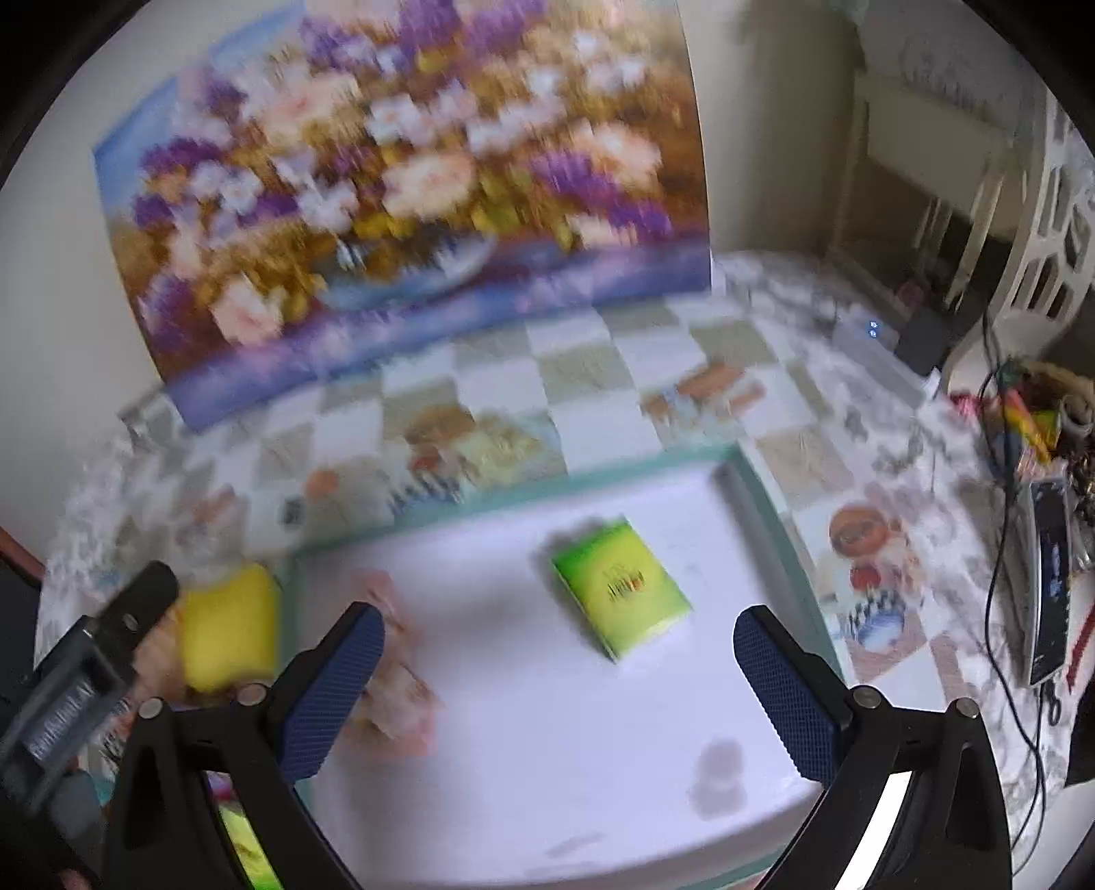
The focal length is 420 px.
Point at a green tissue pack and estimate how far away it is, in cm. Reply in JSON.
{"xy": [619, 589], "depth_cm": 20.2}
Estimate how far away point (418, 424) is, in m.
0.309
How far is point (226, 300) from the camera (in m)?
0.277
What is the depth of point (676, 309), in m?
0.350
